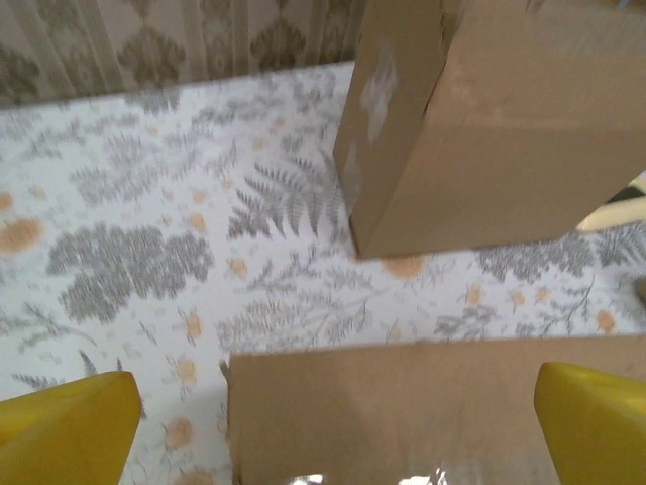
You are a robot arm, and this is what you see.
So which is further, pixel [95, 213] or pixel [20, 99]?
Pixel [20, 99]
which one is more distant pixel [58, 27] or pixel [597, 464]
Pixel [58, 27]
Pixel [114, 378] or pixel [62, 254], farther from camera?
Pixel [62, 254]
How far off is pixel [445, 141] from whoever took this picture in centimetres?
24 cm
How long would a straight line from pixel [114, 378] to pixel [58, 27] be in centimetres?
42 cm
How far apart are pixel [20, 99] and pixel [445, 141] in real space, point to point in centimetres?
43 cm
What distance is there between pixel [95, 213] and pixel [597, 464] in centimetres?
38 cm
